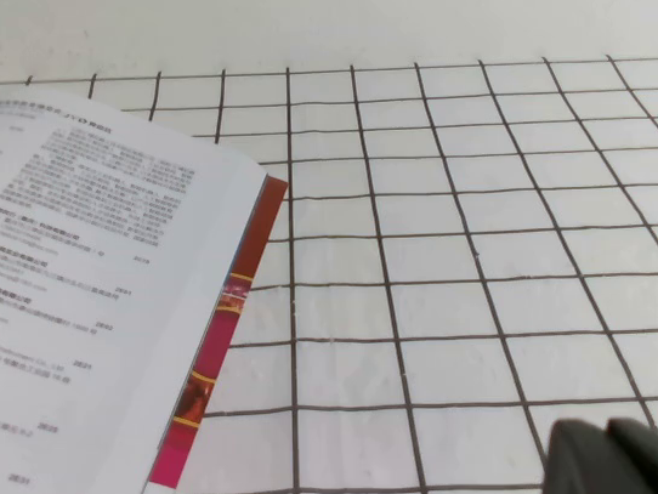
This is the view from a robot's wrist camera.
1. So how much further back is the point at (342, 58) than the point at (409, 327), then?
21.9 cm
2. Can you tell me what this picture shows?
An open book or magazine with printed text lies at the left of a white surface marked with a grid of dark lines, with a dark object poking in at the bottom right corner.
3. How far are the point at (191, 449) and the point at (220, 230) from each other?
14.4 cm
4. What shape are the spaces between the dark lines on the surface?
Four-sided, like squares or rectangles
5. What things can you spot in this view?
I can see a printed book or magazine, a white surface with dark grid lines, and part of a dark object in the corner.
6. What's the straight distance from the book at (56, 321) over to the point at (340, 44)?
33.5 cm
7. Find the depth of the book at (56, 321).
31.2 cm
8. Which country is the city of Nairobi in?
Nairobi is in Kenya.
